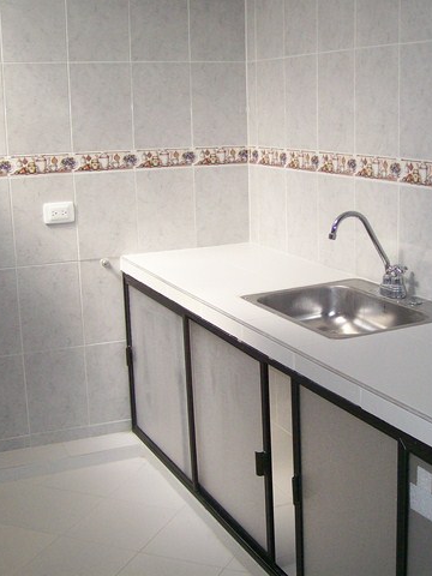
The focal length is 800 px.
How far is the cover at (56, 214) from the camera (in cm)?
311.0
